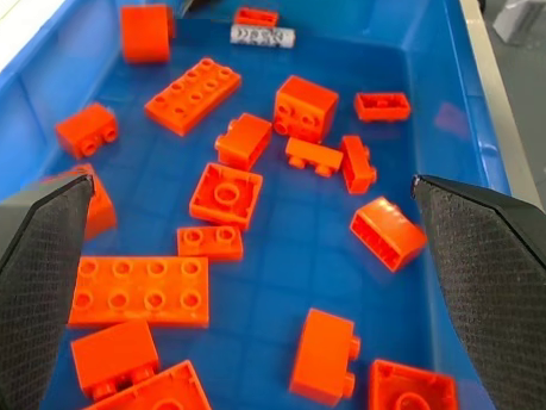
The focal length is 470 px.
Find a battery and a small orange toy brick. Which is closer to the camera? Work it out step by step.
Battery: at (243, 33), depth ≈ 32.6 cm
Small orange toy brick: at (322, 379), depth ≈ 17.4 cm
Comparison: 17.4 < 32.6
Answer: small orange toy brick
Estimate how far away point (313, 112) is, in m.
0.253
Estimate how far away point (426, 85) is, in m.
0.278
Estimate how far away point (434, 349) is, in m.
0.191
